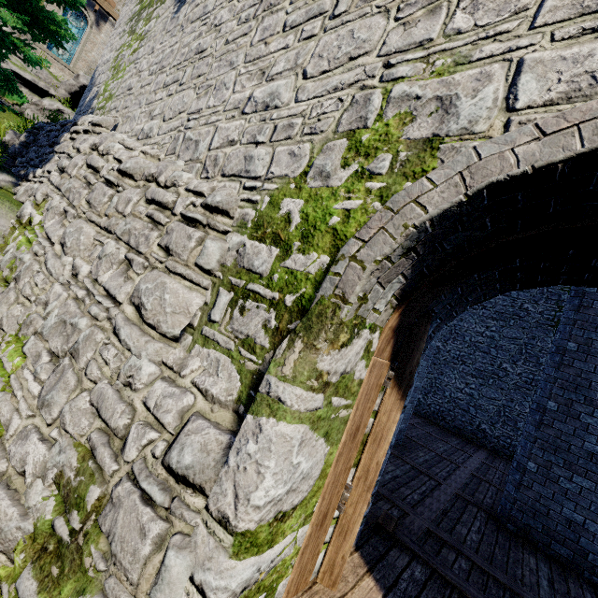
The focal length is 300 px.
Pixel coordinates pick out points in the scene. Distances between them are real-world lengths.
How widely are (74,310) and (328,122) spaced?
3.82 meters

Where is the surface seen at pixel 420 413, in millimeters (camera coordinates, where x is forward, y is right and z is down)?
(17922, 7309, 6861)

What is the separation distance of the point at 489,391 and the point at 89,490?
18632 mm

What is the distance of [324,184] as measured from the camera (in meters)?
2.62

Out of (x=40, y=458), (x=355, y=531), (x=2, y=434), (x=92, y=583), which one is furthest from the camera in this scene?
(x=2, y=434)

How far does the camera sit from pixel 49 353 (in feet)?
12.4

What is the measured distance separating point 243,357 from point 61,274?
3786mm

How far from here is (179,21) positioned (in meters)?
6.66

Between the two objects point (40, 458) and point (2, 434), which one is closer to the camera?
point (40, 458)

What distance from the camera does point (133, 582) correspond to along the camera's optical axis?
6.83 ft

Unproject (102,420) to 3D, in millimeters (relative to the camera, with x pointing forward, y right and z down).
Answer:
(2836, -1866, 1148)

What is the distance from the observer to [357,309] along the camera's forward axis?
213 cm

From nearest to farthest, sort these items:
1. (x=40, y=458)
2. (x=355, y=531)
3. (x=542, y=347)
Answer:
(x=355, y=531), (x=40, y=458), (x=542, y=347)

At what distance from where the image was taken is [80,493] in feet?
8.59

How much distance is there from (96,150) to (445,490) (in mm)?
11148

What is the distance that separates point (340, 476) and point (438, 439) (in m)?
13.1

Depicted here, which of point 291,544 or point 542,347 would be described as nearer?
point 291,544

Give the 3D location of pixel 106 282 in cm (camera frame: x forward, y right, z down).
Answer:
(376, -242, -21)

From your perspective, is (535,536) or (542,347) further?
(542,347)

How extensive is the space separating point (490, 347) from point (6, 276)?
65.3ft

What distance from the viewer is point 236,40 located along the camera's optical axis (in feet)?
15.0

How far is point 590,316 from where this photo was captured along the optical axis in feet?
23.4

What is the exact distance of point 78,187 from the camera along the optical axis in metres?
5.45
